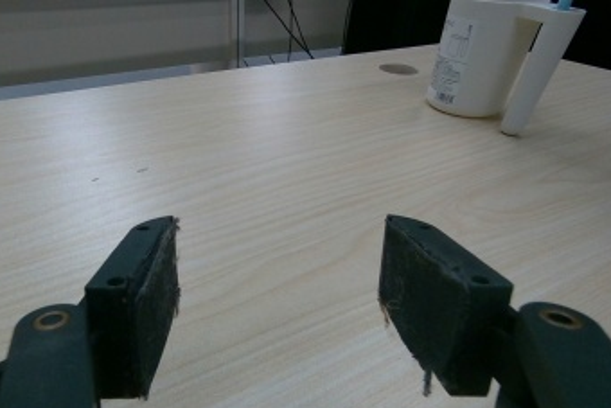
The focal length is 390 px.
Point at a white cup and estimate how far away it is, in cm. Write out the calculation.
Position in the image: (480, 54)
Endpoints: (442, 34), (555, 73)
Span in the image = sqrt((555 - 442)^2 + (73 - 34)^2) = 120 px
Physical span: about 9.5 cm
Depth = focal length * physical span / span in the image = 390 * 9.5 / 120 = 30.9 cm
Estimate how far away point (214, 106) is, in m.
0.38
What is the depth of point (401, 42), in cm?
126.7
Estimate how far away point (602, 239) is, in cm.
22.6
